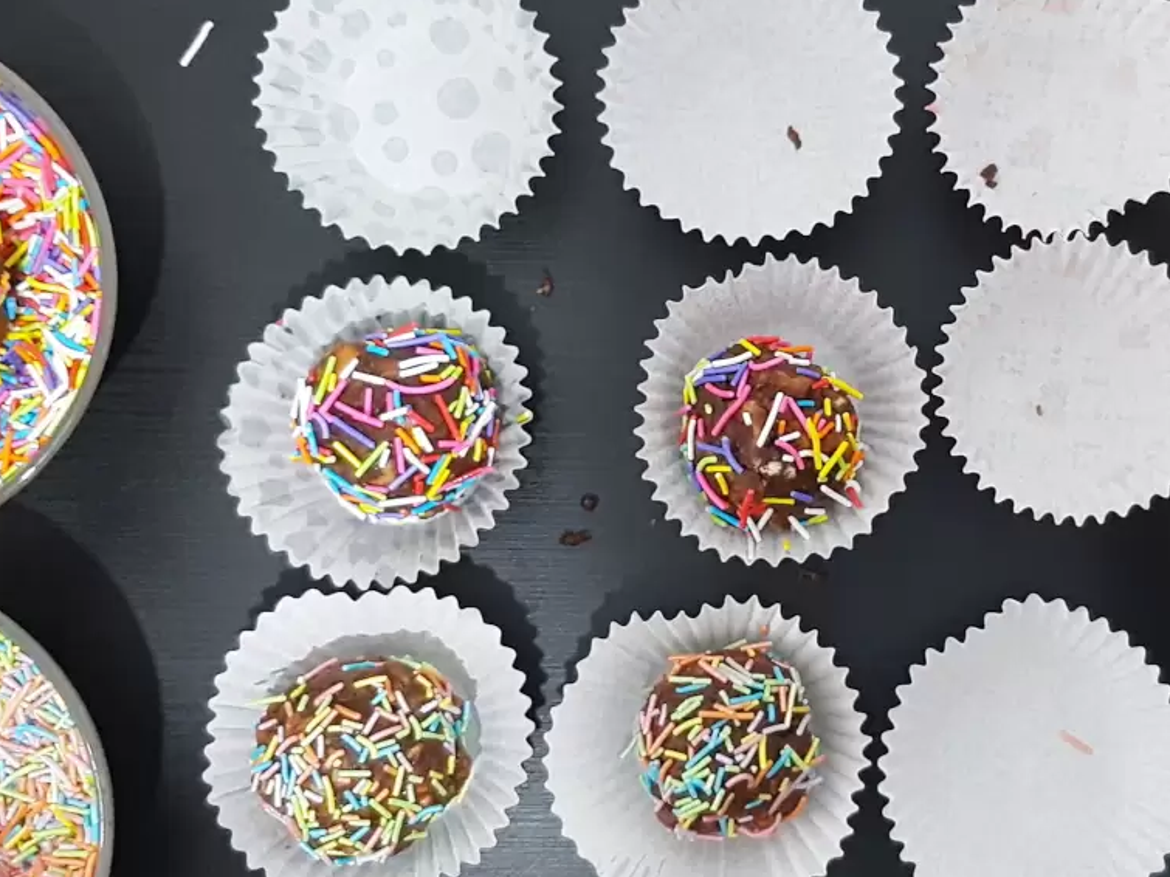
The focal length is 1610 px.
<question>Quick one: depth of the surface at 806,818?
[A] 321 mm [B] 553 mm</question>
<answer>A</answer>
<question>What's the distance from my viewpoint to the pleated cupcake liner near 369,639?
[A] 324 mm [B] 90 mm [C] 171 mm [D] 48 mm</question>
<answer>A</answer>
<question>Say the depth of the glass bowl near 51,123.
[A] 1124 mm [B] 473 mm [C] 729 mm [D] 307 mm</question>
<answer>D</answer>
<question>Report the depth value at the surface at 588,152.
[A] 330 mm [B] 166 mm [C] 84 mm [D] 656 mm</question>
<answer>A</answer>
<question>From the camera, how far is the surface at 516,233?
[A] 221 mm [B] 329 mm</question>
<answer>B</answer>
